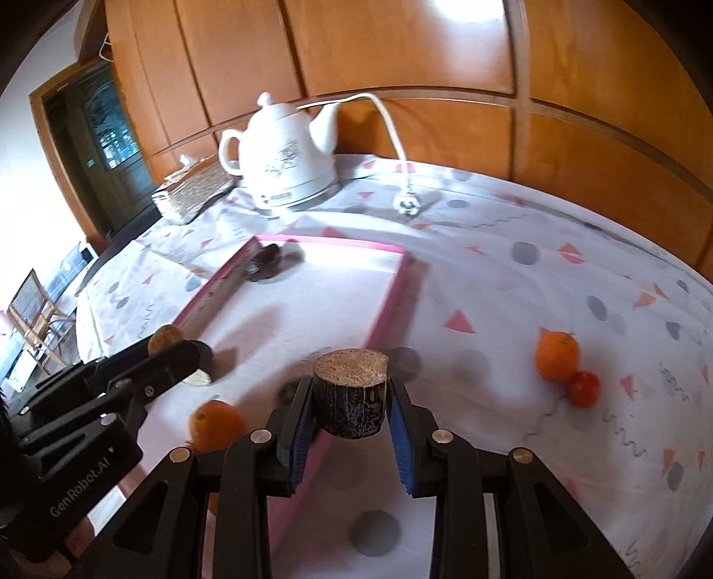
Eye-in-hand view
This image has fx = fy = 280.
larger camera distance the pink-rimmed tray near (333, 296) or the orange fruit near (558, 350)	pink-rimmed tray
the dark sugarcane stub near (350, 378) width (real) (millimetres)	29
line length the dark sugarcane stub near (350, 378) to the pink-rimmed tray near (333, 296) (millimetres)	156
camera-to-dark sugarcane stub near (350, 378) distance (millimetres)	103
